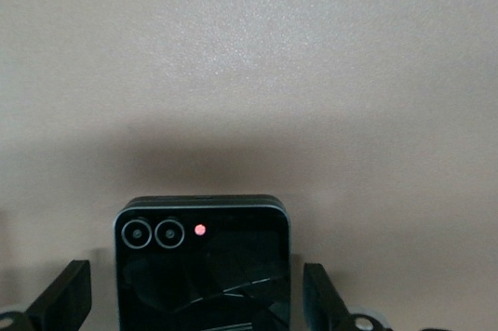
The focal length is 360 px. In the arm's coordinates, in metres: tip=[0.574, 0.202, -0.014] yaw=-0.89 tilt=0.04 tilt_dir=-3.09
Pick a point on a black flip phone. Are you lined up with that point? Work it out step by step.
Black flip phone: at (204, 260)
Spot straight below the gripper: (198, 270)
Gap right in the image ≈ 0.004 m
Gap up in the image ≈ 0.013 m
Image right, in the arm's axes = (cos(yaw), sin(yaw)) = (cos(-0.89), sin(-0.89)) = (0.629, -0.777)
Image up, in the arm's axes = (-sin(yaw), cos(yaw)) = (0.777, 0.629)
Move = gap right × image right + gap up × image up = 0.004 × (0.629, -0.777) + 0.013 × (0.777, 0.629) = (0.013, 0.005) m
Target = tip + move = (0.574, 0.202) + (0.013, 0.005) = (0.587, 0.207) m
Length of the move = √(0.013² + 0.005²) = 0.014 m
Lined up (within 0.02 m)? 0.014 < 0.02, so yes
